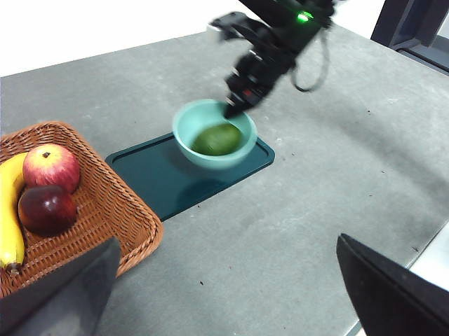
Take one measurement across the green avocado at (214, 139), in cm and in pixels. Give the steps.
Actual size ≈ 7.5 cm
Edge pixels: (194, 139), (241, 139)
Apparent size = 241 - 194 = 47 px
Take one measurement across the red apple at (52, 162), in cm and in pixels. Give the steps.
Actual size ≈ 5.7 cm
Edge pixels: (49, 184), (56, 144)
Apparent size = sqrt((56 - 49)^2 + (184 - 144)^2) = 41 px
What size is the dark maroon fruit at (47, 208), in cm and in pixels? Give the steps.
Actual size ≈ 6.4 cm
Edge pixels: (47, 185), (47, 236)
Apparent size = 236 - 185 = 51 px
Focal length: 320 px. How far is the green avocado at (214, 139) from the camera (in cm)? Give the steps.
Distance from the camera = focal length * actual size / apparent size = 320 * 7.5 / 47 = 51.1 cm
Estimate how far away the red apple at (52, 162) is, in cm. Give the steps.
Distance from the camera = focal length * actual size / apparent size = 320 * 5.7 / 41 = 44.5 cm
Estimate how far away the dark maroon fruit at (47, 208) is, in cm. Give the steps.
Distance from the camera = focal length * actual size / apparent size = 320 * 6.4 / 51 = 40.2 cm
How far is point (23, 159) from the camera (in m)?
0.45
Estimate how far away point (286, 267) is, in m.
0.43
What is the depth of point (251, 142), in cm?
48.3
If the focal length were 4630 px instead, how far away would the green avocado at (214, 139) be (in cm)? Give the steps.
Distance from the camera = focal length * actual size / apparent size = 4630 * 7.5 / 47 = 738.8 cm
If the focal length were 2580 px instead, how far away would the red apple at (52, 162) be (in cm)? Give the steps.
Distance from the camera = focal length * actual size / apparent size = 2580 * 5.7 / 41 = 358.7 cm
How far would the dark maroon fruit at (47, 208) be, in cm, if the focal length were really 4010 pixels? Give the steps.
Distance from the camera = focal length * actual size / apparent size = 4010 * 6.4 / 51 = 503.2 cm
